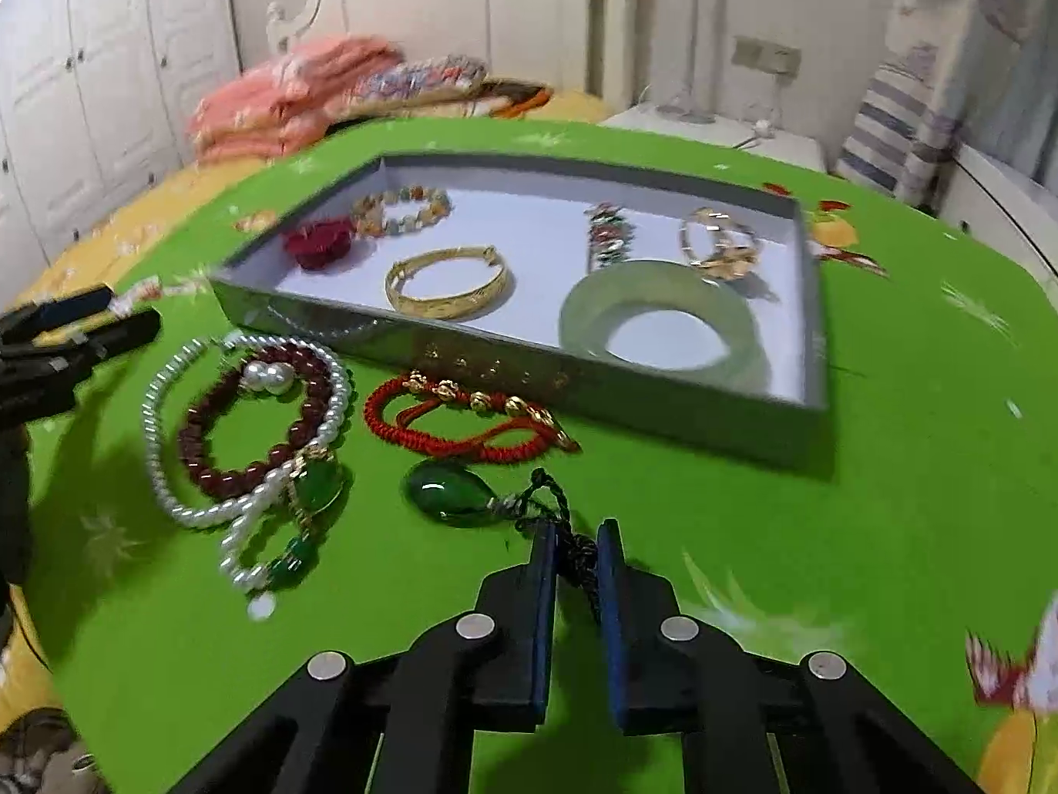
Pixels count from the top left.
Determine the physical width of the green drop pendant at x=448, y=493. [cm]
1.9 cm
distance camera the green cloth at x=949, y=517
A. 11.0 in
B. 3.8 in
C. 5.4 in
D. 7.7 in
C
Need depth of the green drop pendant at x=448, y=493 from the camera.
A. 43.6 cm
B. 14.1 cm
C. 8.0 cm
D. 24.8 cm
B
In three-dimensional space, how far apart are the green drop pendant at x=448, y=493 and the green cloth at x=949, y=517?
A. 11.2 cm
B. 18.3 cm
B
